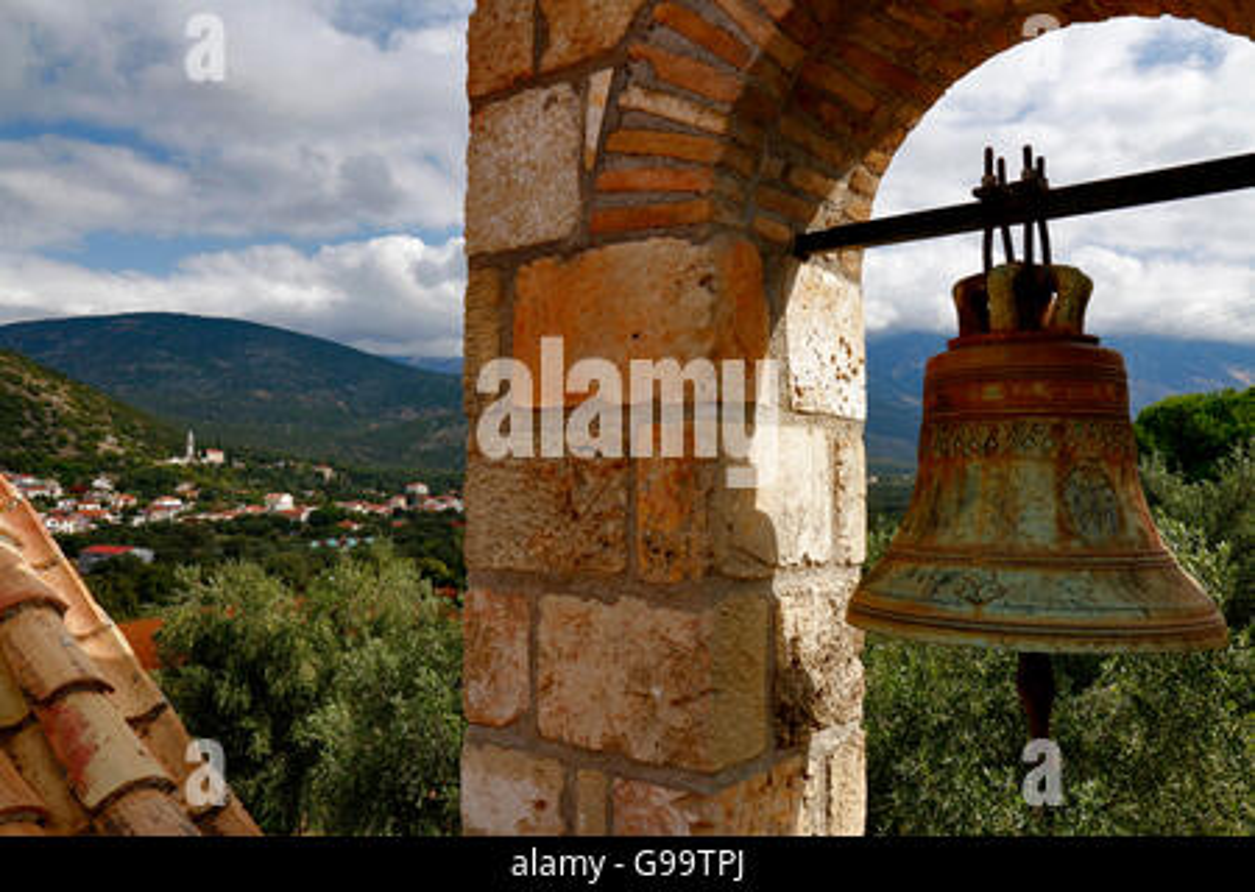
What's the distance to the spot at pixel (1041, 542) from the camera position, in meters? 1.74
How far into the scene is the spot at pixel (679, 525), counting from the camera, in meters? 1.78
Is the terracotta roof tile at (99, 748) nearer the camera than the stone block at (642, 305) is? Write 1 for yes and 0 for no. 0
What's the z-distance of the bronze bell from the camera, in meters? 1.78
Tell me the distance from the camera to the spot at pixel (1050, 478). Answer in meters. 1.78
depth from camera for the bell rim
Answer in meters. 1.64
